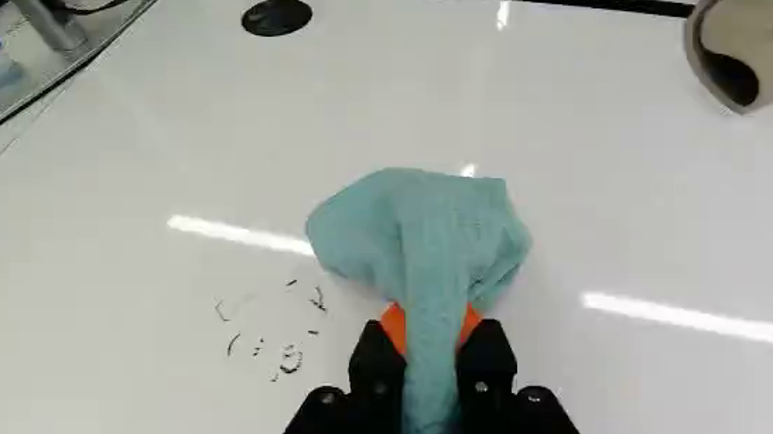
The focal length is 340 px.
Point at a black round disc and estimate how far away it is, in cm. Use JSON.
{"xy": [281, 14], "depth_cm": 43.1}
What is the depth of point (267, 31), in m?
0.41
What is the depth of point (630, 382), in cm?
22.2
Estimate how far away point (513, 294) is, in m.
0.25
